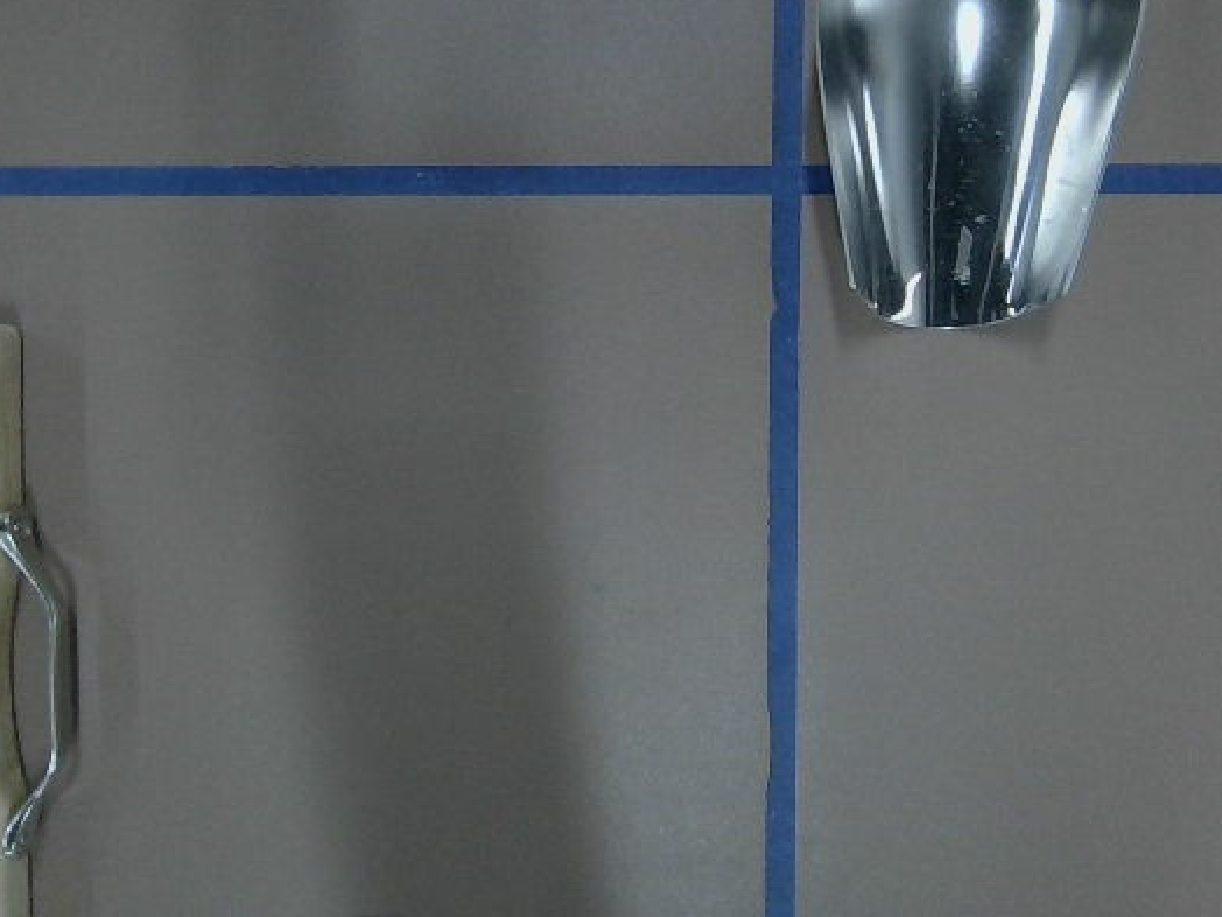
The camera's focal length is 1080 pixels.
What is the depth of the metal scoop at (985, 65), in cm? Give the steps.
Actual span ≈ 9.5 cm
Endpoints: (815, 44), (1127, 83)
Span in the image = sqrt((1127 - 815)^2 + (83 - 44)^2) = 314 px
Depth = focal length * actual span / span in the image = 1080 * 9.5 / 314 = 32.7 cm
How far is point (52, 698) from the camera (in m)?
0.37
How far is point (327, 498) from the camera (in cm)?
37.0
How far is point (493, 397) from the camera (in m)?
0.37
